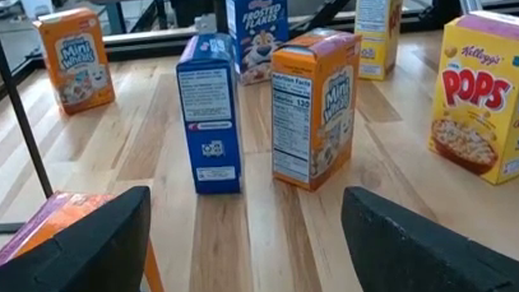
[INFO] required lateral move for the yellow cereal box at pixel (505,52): right
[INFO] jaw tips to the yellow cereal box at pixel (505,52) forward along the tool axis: 20.7cm
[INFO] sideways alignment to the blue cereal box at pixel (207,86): left 1.6cm
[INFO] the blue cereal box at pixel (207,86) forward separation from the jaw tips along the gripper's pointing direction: 21.6cm
